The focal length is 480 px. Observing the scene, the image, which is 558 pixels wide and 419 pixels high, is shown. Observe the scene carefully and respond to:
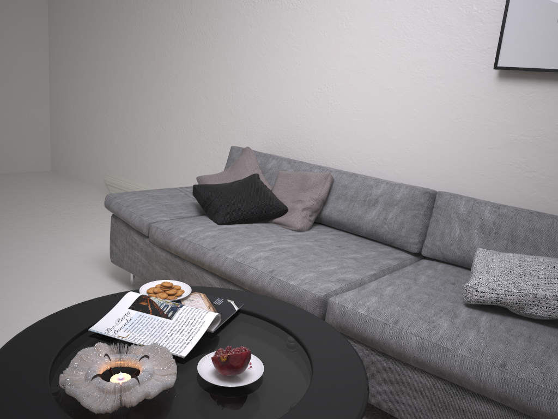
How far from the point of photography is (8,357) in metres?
1.18

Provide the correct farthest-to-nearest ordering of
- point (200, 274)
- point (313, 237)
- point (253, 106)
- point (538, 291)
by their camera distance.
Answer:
point (253, 106) > point (313, 237) > point (200, 274) > point (538, 291)

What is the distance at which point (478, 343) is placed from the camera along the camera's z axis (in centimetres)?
150

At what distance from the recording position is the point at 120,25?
4375 millimetres

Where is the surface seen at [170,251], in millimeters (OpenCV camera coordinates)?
(-613, 198, 2322)

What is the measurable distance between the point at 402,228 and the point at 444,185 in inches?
16.9

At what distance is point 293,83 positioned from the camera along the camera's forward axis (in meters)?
3.20

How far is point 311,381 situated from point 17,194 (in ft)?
13.7

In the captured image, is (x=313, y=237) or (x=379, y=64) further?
(x=379, y=64)

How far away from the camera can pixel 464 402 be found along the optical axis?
4.82ft

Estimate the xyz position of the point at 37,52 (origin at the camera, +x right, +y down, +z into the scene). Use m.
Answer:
(-2.82, -1.70, 5.21)

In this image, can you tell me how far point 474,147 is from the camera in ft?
8.20

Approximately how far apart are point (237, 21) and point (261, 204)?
162cm

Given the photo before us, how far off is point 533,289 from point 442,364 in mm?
447

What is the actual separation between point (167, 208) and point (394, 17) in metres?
1.64

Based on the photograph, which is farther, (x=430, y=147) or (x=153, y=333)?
(x=430, y=147)

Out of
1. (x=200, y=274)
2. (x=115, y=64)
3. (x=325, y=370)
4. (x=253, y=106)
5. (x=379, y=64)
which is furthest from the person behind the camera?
(x=115, y=64)

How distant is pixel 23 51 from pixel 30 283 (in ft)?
11.6

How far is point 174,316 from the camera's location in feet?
4.59

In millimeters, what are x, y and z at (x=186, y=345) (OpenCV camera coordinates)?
(-301, 364, 1297)

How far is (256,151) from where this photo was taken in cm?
312

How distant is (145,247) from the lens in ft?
8.10

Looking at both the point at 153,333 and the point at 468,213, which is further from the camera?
the point at 468,213
